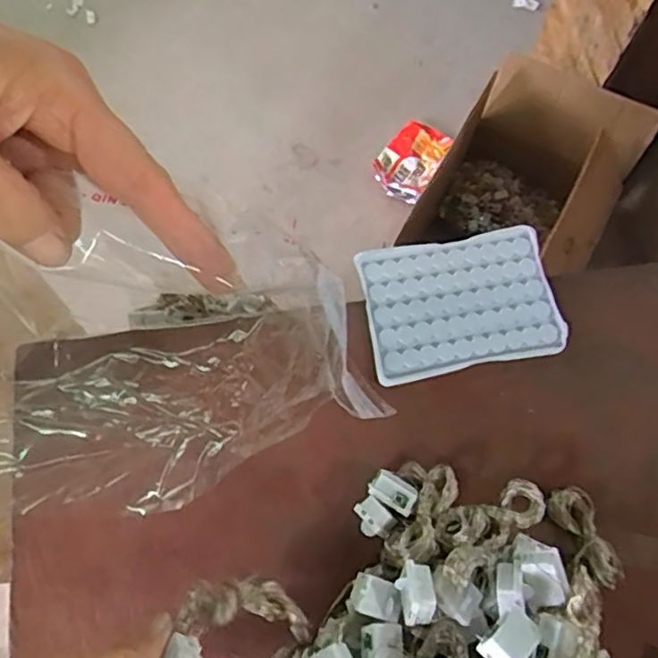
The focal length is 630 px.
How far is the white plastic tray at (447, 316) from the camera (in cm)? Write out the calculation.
Endpoints: (367, 322), (550, 287)
Real size ≈ 12.5 cm
Size in pixels = sqrt((550 - 367)^2 + (322 - 287)^2) = 186 px
Distance = focal length * real size / size in pixels = 630 * 12.5 / 186 = 42.3 cm
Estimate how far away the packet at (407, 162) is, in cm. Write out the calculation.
Endpoints: (430, 125), (387, 195)
Real size ≈ 16.8 cm
Size in pixels = sqrt((430 - 387)^2 + (195 - 125)^2) = 82 px
Distance = focal length * real size / size in pixels = 630 * 16.8 / 82 = 129.1 cm
